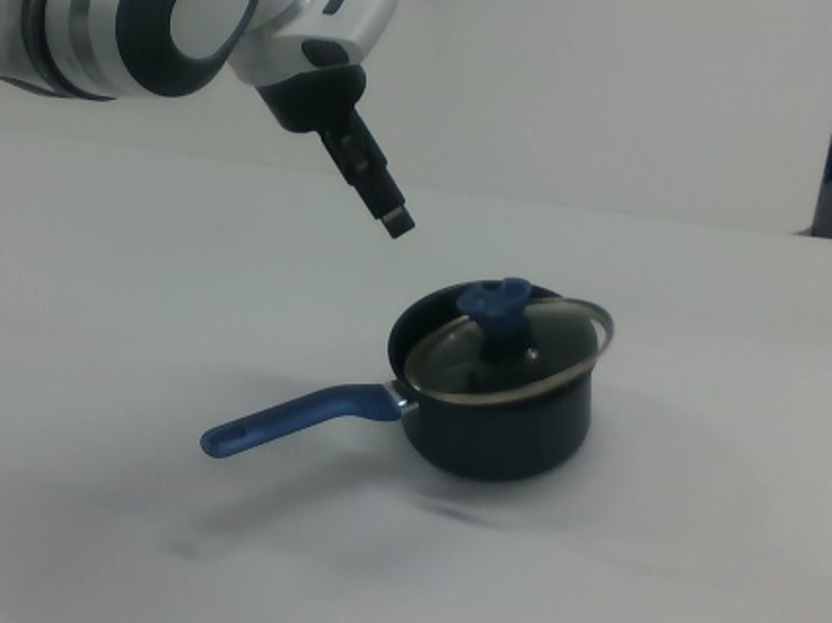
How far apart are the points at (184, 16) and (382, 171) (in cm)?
21.0
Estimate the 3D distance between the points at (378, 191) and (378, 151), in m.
0.039
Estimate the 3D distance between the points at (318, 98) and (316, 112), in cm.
1.1
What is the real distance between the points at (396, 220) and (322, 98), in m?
0.126
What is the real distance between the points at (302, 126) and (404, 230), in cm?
12.6
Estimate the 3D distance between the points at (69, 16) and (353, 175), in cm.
23.5
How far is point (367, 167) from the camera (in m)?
0.846
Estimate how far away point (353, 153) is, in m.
0.856
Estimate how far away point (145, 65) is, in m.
0.716
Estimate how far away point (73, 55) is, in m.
0.743
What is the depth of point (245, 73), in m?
0.829
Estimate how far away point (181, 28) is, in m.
0.713
